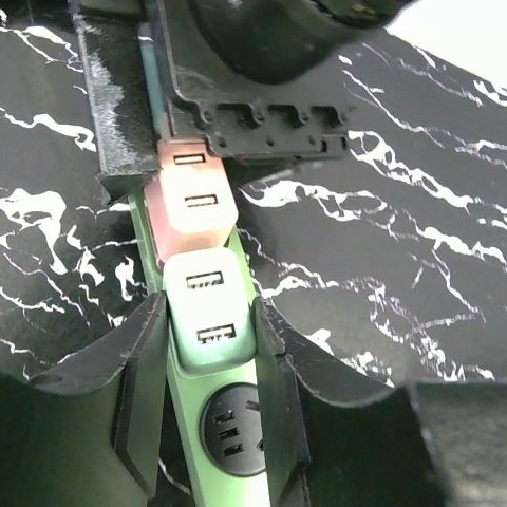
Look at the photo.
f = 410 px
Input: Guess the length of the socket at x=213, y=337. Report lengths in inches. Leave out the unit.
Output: 1.6
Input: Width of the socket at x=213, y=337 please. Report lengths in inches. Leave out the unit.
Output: 1.0
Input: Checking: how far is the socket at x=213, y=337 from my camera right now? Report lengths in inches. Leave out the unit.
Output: 5.2
